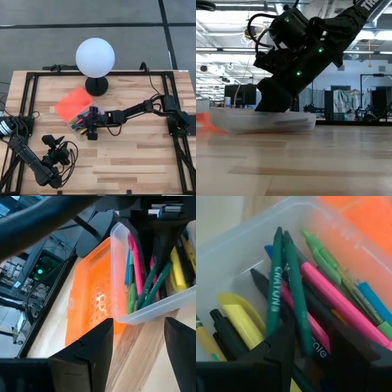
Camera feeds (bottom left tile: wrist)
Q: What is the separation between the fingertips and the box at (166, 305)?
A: 10.4 centimeters
